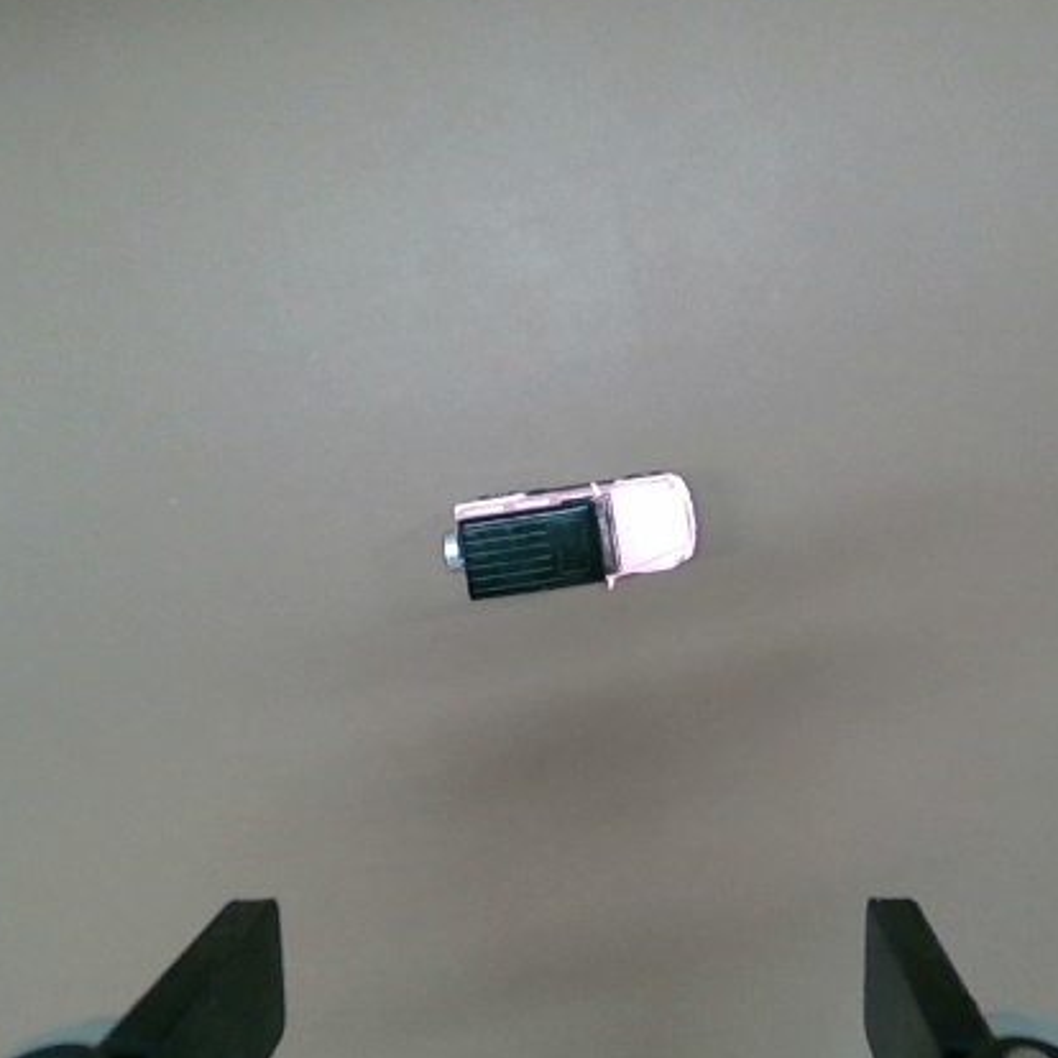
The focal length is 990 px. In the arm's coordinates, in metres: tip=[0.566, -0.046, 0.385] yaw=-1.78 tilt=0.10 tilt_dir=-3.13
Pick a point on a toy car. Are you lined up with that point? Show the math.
Toy car: at (622, 527)
Spot straight below the gripper: (603, 541)
Offset right in the image ≈ 0.010 m
Offset up in the image ≈ 0.003 m
Image right, in the arm's axes = (cos(yaw), sin(yaw)) = (cos(-1.78), sin(-1.78)) = (-0.208, -0.978)
Image up, in the arm's axes = (-sin(yaw), cos(yaw)) = (0.978, -0.208)
Move = offset right × image right + offset up × image up = 0.010 × (-0.208, -0.978) + 0.003 × (0.978, -0.208) = (0.001, -0.010) m
Goal = tip + move = (0.566, -0.046) + (0.001, -0.010) = (0.567, -0.056) m
Length of the move = √(0.001² + (-0.010)²) = 0.010 m
Lined up (within 0.02 m)? 0.010 < 0.02, so yes
